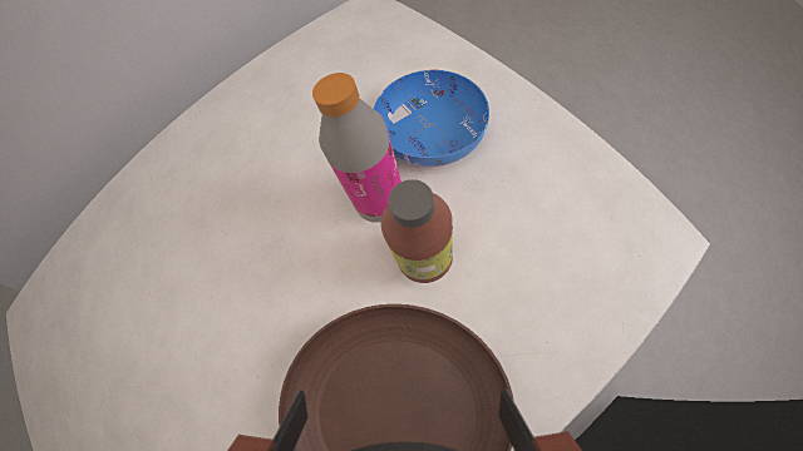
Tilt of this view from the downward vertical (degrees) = 24
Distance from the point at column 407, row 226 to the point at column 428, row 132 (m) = 0.19
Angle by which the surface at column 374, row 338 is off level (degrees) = 21
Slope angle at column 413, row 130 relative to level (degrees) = 0
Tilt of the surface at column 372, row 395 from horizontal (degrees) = 0
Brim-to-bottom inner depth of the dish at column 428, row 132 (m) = 0.03
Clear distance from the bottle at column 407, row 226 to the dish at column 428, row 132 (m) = 0.06
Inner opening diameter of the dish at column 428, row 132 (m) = 0.12
